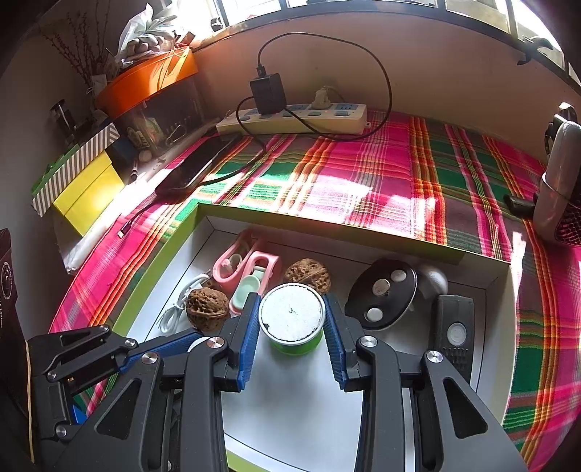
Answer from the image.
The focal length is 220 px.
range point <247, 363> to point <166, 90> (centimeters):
51.4
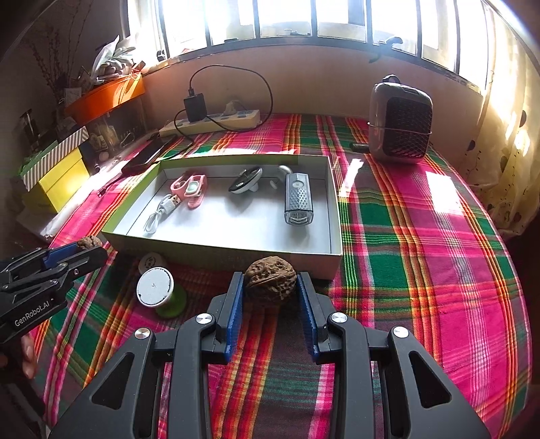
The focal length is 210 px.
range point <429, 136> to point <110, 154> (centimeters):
75.2
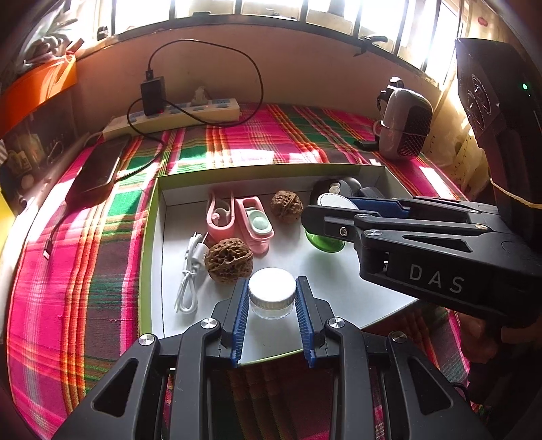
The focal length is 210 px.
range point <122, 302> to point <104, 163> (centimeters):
20.1
